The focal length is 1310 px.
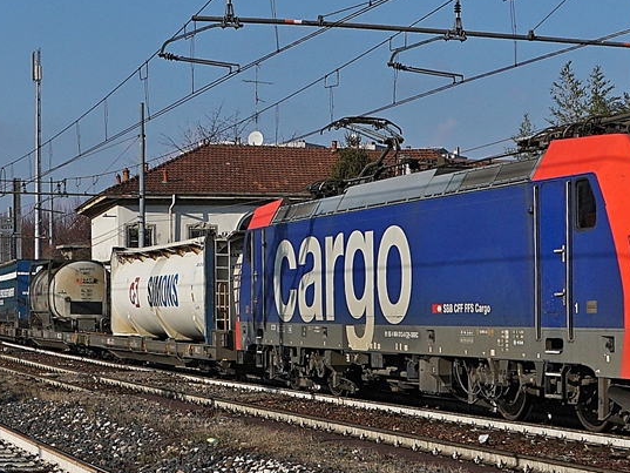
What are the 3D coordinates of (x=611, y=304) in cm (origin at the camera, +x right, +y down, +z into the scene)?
(312, 71, 1383)

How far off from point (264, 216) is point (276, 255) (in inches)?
57.0

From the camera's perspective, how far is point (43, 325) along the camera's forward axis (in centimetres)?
4549

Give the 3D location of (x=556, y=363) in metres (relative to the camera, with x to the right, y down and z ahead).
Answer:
(2.77, 1.45, 15.14)

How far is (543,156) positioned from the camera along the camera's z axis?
15221mm

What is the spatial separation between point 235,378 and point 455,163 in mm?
12575

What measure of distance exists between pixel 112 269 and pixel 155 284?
6174 mm

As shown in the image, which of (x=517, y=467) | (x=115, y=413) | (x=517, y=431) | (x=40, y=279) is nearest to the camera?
(x=517, y=467)

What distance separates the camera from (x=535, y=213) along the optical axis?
1521 centimetres

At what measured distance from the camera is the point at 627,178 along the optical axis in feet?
45.4

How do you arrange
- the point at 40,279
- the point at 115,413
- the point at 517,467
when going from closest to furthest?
the point at 517,467 < the point at 115,413 < the point at 40,279

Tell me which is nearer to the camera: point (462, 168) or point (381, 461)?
point (381, 461)

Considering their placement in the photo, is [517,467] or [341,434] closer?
[517,467]

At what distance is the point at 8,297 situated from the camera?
52.9m

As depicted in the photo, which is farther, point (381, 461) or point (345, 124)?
point (345, 124)

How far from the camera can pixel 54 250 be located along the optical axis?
48632 millimetres

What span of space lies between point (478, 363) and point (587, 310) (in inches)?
133

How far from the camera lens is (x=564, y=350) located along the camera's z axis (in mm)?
14705

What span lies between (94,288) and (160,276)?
10.2 meters

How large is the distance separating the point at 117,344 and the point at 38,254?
2231 cm

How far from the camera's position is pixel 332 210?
2152 cm

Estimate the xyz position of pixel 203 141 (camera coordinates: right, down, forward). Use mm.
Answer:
(-6167, -5258, 71989)

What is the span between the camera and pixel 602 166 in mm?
14118
